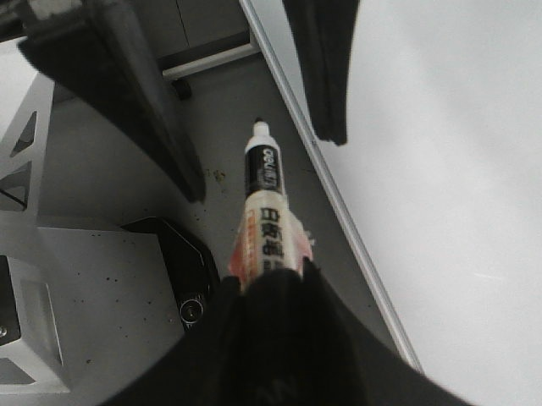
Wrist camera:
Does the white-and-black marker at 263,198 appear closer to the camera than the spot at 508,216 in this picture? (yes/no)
yes
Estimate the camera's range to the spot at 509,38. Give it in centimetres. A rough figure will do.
30 cm
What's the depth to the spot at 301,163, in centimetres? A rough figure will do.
113 cm
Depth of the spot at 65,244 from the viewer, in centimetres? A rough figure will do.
59 cm
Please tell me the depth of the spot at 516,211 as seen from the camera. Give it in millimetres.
309 mm
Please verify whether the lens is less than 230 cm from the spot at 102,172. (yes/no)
yes
